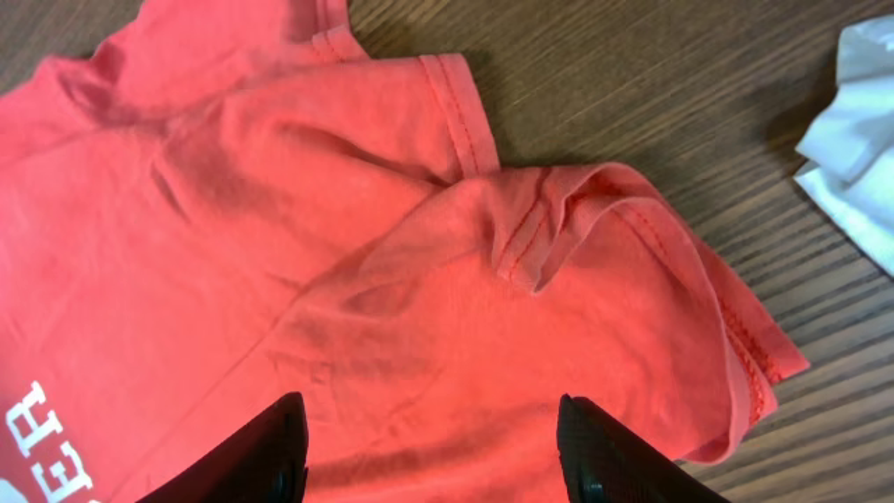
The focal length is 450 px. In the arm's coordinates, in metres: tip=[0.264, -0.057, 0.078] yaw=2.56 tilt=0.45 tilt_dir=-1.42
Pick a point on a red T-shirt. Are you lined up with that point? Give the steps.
Red T-shirt: at (560, 266)
Where the gripper would land: (512, 316)
Error right in the picture ~ 0.018 m
Error up in the picture ~ 0.023 m
Picture right, in the arm's axes = (cos(yaw), sin(yaw)) = (cos(2.56), sin(2.56)) = (-0.836, 0.549)
Picture up, in the arm's axes = (-sin(yaw), cos(yaw)) = (-0.549, -0.836)
Move = error right * picture right + error up * picture up = 0.018 * (-0.836, 0.549) + 0.023 * (-0.549, -0.836) = (-0.028, -0.009) m
New position = tip + move = (0.264, -0.057) + (-0.028, -0.009) = (0.236, -0.066) m
Distance to move = sqrt((-0.028)**2 + (-0.009)**2) = 0.029 m
Lined up (within 0.02 m)? 0.029 >= 0.02, so no
